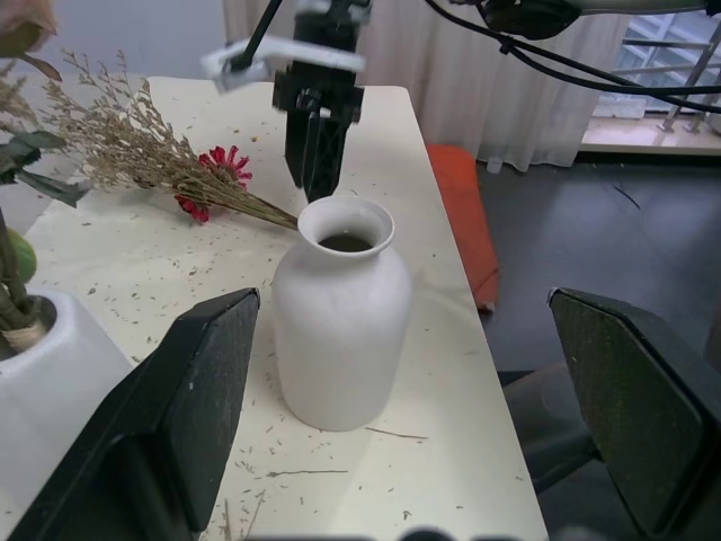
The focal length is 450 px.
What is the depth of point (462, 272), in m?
0.381
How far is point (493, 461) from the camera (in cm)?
26.5
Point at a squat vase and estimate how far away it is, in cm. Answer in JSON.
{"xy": [337, 316], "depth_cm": 21.1}
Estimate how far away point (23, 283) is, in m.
0.153
